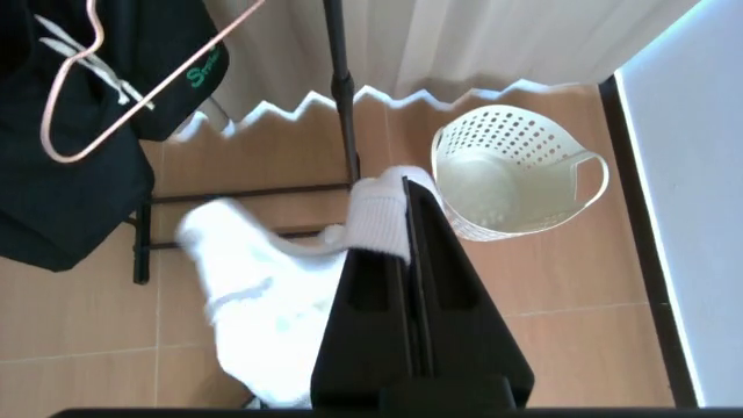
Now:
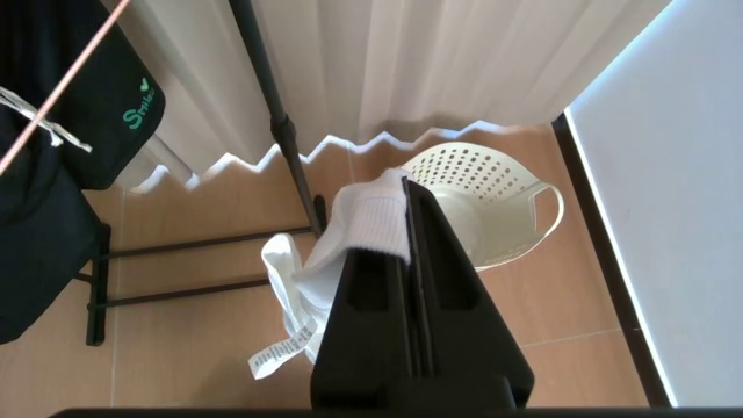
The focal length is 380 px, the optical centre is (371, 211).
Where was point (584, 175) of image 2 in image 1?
[629, 145]
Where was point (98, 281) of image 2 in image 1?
[141, 225]
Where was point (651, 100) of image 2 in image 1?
[720, 67]
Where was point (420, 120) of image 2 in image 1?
[462, 80]
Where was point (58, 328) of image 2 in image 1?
[107, 266]
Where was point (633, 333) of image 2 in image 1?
[660, 308]
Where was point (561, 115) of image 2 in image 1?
[610, 77]
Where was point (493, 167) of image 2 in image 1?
[536, 133]
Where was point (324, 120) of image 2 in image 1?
[363, 75]
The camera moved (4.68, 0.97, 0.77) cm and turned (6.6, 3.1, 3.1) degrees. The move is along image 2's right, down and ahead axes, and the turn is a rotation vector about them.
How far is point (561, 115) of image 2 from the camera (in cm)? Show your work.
Same point in image 1: (610, 77)
Lens distortion: small
With the camera's turn undone = (610, 77) rotated by (-6.6, -3.1, -3.1) degrees = (569, 117)
Parallax in x = 569 - 561 = 8 px, too small to triangulate
Depth by eye ≈ 149.5 cm
